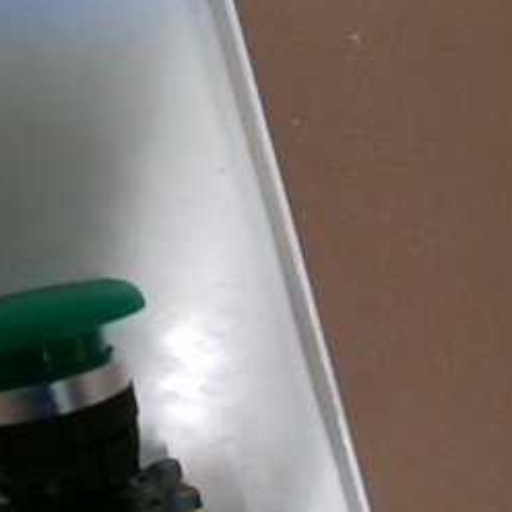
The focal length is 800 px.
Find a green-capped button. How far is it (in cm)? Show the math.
Location: (23, 337)
Opposite edges: (22, 291), (41, 382)
Span in the image = √((41 − 22)² + (382 − 291)²) = 93 px
Real span ≈ 1.6 cm
Distance from the camera = focal length × real span ÷ span in the image = 800 × 1.6 ÷ 93 = 13.8 cm
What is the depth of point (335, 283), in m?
0.23
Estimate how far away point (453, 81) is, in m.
0.23
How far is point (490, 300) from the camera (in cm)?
23.9
